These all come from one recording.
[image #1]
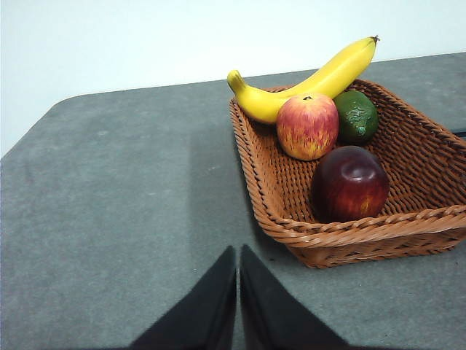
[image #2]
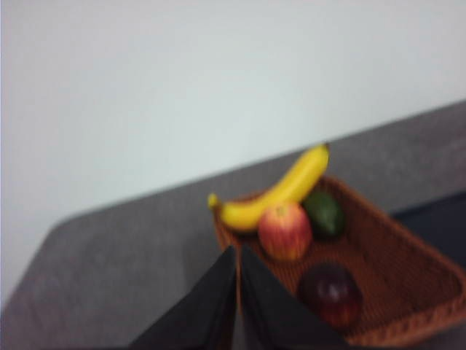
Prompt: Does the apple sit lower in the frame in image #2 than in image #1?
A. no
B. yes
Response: B

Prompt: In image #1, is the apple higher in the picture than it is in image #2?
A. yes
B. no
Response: A

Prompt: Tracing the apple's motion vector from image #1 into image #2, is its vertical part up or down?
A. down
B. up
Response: A

